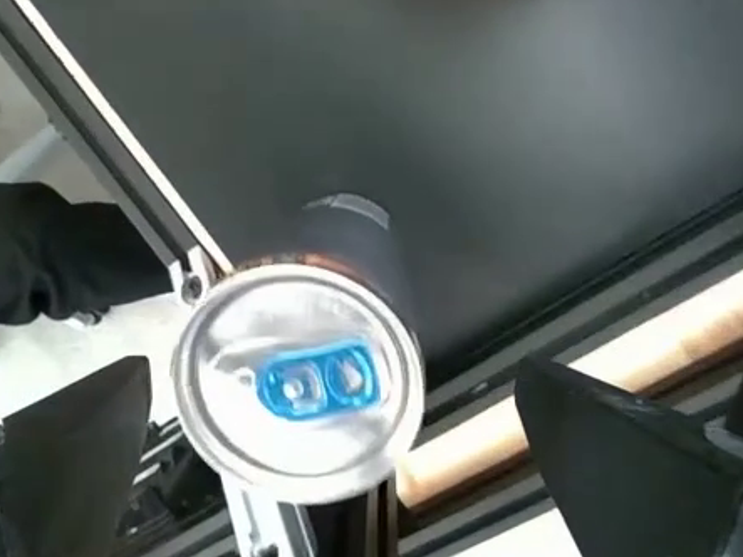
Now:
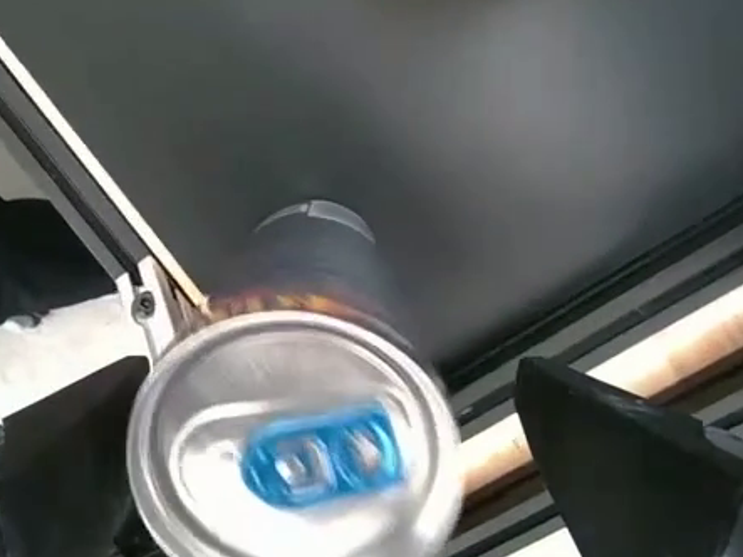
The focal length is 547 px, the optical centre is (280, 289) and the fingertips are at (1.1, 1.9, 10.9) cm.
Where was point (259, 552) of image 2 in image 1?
[269, 458]
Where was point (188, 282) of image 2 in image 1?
[229, 266]
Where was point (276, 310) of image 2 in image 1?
[281, 263]
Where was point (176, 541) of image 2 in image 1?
[207, 446]
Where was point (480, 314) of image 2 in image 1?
[489, 301]
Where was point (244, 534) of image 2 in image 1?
[258, 443]
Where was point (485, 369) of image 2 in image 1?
[491, 352]
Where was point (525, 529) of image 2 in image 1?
[522, 507]
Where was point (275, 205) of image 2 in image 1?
[305, 199]
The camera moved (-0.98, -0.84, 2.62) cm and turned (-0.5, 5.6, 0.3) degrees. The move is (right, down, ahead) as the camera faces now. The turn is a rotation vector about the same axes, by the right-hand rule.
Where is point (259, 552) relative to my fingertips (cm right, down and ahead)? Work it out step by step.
Match in image 1: (269, 458)
Lens distortion: small
With the camera's turn undone = (269, 458) rotated by (0.5, -5.6, -0.3) degrees = (216, 454)
Shift in y = 454 - 552 = -98 px
Pixels from centre = 454 - 289 = 165 px
Depth = (focal length × move down - pixels from centre × move ahead) / shift = (547 × (-0.84) - 165 × 2.62) / (-98) = (-459.48 - 432.3) / (-98) = -891.78 / (-98) = 9.1 cm
Right of the camera = (x - centre x) × depth / focal length = (259 - 280) × 9.1 / 547 = -0.3 cm
Down from the camera = (y - centre y) × depth / focal length = (552 - 289) × 9.1 / 547 = 4.4 cm
From the fingertips = (right, down, depth) - fingertips = (-0.3, 4.4, 9.1) - (1.1, 1.9, 10.9) = (-1.4, 2.5, -1.8) cm
Between the fingers? maybe
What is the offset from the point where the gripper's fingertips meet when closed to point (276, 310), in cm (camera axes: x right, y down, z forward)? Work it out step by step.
Match in image 1: (281, 263)
Lens distortion: small
With the camera's turn undone = (281, 263) rotated by (0.5, -5.6, -0.3) degrees = (227, 258)
Shift in y = 258 - 310 = -52 px
Pixels from centre = 258 - 289 = -31 px
Depth = (focal length × move down - pixels from centre × move ahead) / shift = (547 × (-0.84) - (-31) × 2.62) / (-52) = (-459.48 - (-81.22)) / (-52) = -378.26 / (-52) = 7.3 cm
Right of the camera = (x - centre x) × depth / focal length = (276 - 280) × 7.3 / 547 = -0.1 cm
Down from the camera = (y - centre y) × depth / focal length = (310 - 289) × 7.3 / 547 = 0.3 cm
From the fingertips = (right, down, depth) - fingertips = (-0.1, 0.3, 7.3) - (1.1, 1.9, 10.9) = (-1.2, -1.6, -3.6) cm
Between the fingers? no
